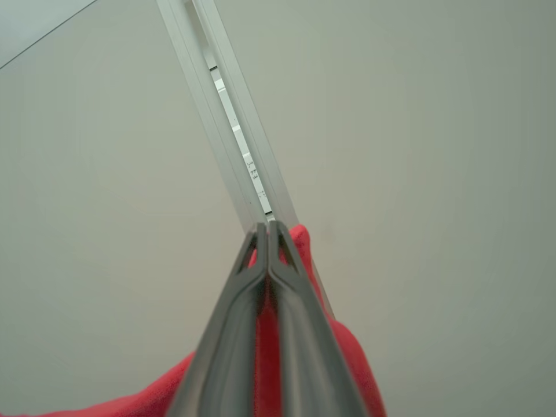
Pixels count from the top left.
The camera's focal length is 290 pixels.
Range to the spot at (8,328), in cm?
49.9 centimeters
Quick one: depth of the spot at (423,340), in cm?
40.3 centimeters
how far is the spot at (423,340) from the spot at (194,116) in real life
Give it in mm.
464 millimeters
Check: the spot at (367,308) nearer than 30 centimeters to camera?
no
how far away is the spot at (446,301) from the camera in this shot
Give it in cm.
39.7 centimeters
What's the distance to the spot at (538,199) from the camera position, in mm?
375 millimeters
